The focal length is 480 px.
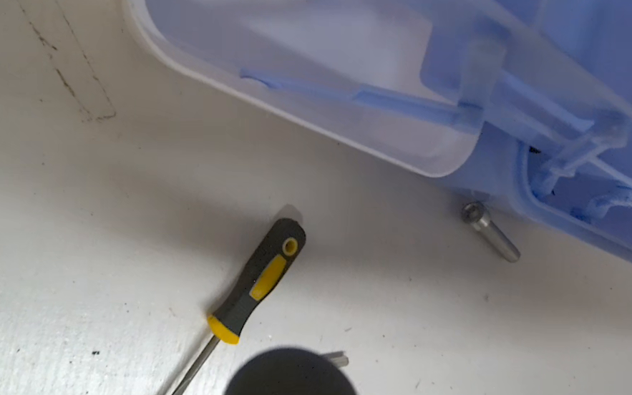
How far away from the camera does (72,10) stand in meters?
0.171

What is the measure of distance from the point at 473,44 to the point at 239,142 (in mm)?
123

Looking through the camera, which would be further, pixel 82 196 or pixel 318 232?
pixel 318 232

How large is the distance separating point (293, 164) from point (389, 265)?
0.281 ft

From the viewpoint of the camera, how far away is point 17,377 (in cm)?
17.6

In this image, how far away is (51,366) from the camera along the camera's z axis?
7.21 inches

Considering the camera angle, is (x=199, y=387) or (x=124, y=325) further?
(x=199, y=387)

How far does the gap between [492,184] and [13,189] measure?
7.96 inches

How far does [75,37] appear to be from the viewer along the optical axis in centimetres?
17.3

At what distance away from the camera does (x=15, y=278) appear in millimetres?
172

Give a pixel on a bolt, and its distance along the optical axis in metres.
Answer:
(489, 231), 0.312 metres

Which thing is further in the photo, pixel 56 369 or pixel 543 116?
pixel 56 369

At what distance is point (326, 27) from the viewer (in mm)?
233

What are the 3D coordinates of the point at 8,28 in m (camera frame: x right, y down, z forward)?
(-0.110, -0.056, 0.161)

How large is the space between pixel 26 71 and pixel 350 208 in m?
0.161

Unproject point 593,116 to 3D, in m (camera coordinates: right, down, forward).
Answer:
(0.080, -0.022, 0.149)

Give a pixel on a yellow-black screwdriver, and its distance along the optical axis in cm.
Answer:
[258,280], 21.6 cm

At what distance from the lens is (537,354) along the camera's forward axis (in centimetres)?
37.4

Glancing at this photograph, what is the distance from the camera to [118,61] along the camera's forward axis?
7.19 inches

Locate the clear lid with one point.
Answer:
(255, 20)
